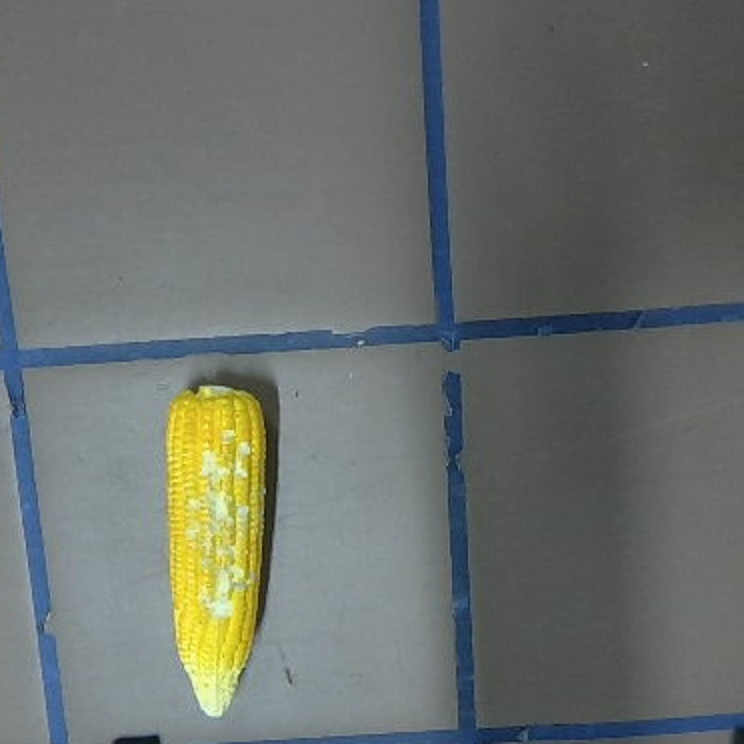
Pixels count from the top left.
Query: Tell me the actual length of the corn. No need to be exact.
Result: 7 in
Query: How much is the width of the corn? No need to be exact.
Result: 2 in
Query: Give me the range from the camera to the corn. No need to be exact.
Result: 18 in
